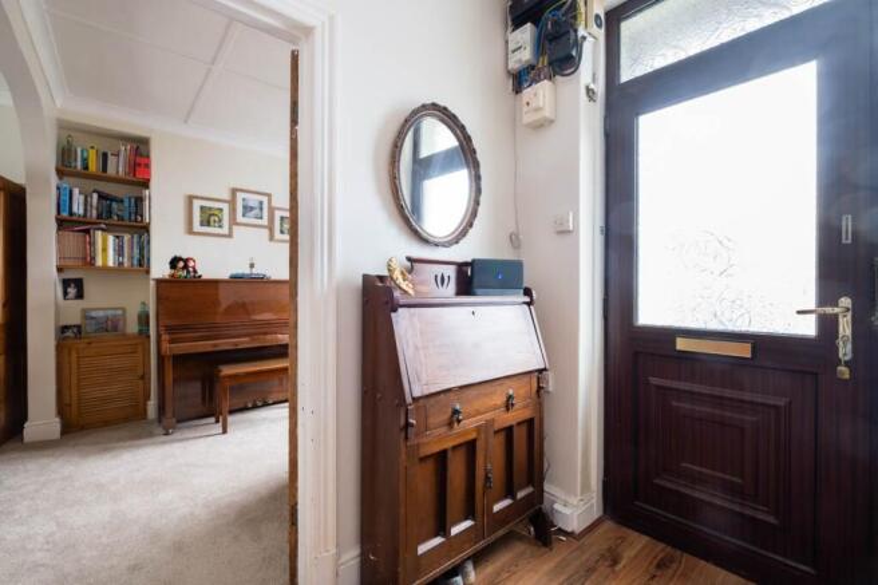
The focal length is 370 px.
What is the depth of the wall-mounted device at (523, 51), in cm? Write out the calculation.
Edges: (521, 26), (521, 69)
Actual size: about 21.6 cm
Apparent size = 69 - 26 = 43 px
Depth = focal length * actual size / apparent size = 370 * 21.6 / 43 = 185.9 cm
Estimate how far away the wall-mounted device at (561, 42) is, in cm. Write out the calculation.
Edges: (561, 15), (564, 76)
Actual size: about 28.3 cm
Apparent size = sqrt((564 - 561)^2 + (76 - 15)^2) = 61 px
Depth = focal length * actual size / apparent size = 370 * 28.3 / 61 = 171.7 cm
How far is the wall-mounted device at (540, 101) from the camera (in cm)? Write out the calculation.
Edges: (540, 81), (539, 127)
Actual size: about 22.4 cm
Apparent size = sqrt((540 - 539)^2 + (127 - 81)^2) = 46 px
Depth = focal length * actual size / apparent size = 370 * 22.4 / 46 = 180.2 cm
